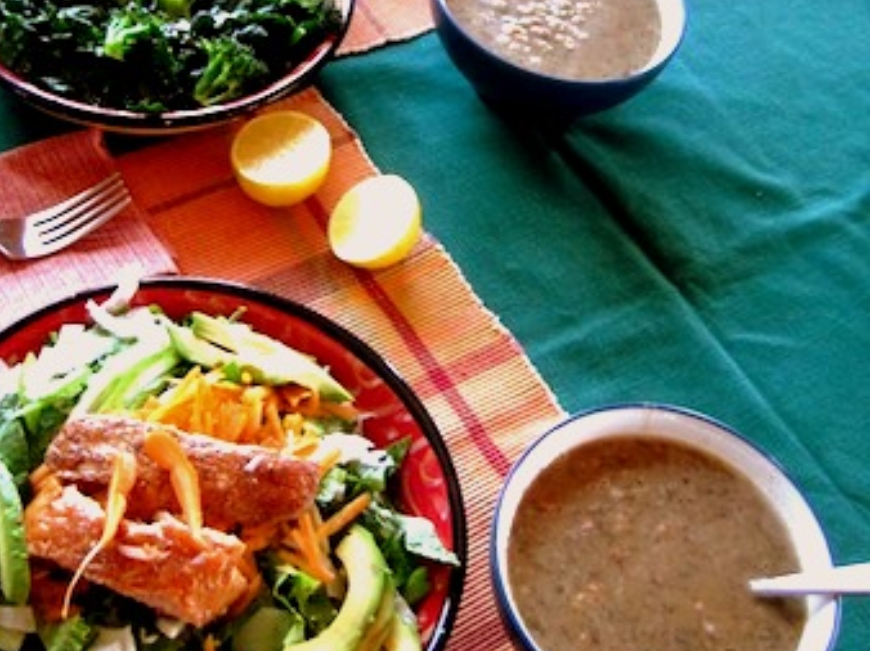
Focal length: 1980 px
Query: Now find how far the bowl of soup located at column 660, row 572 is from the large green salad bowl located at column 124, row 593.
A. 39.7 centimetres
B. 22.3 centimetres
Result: B.
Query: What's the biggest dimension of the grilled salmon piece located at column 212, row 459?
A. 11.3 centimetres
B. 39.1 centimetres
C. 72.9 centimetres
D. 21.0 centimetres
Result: A.
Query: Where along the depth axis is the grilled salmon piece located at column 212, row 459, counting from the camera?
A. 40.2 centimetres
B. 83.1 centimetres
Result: B.
